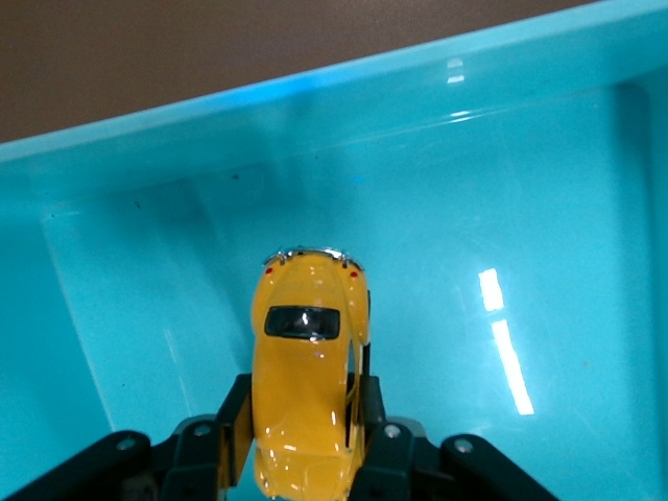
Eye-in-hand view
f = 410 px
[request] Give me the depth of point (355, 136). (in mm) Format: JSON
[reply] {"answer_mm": 188}
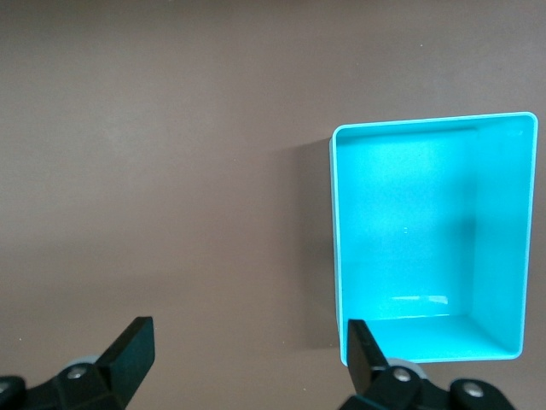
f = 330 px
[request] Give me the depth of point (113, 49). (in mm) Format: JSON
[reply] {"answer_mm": 479}
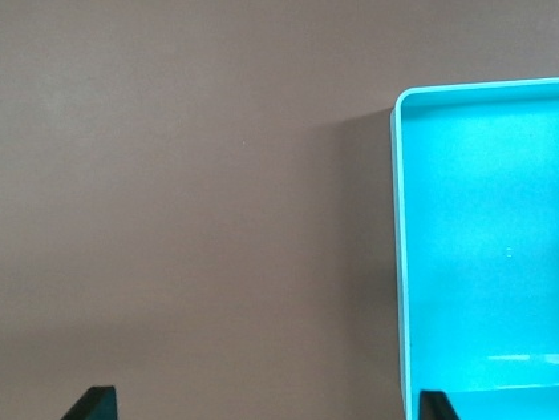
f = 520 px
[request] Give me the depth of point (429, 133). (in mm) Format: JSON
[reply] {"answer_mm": 487}
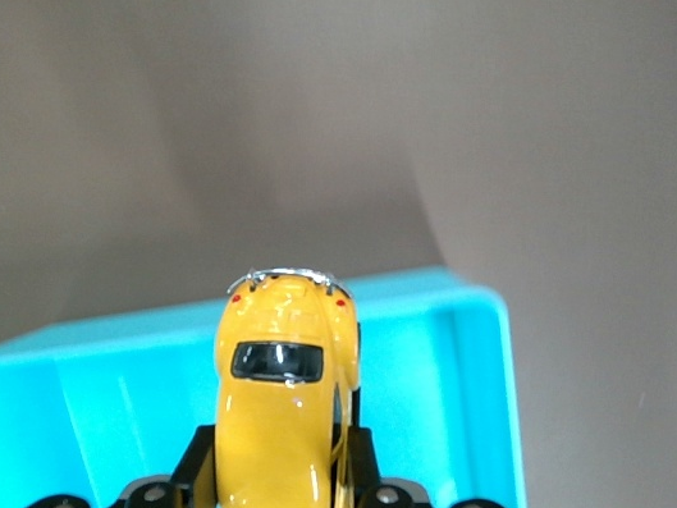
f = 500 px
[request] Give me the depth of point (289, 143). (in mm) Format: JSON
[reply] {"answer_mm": 325}
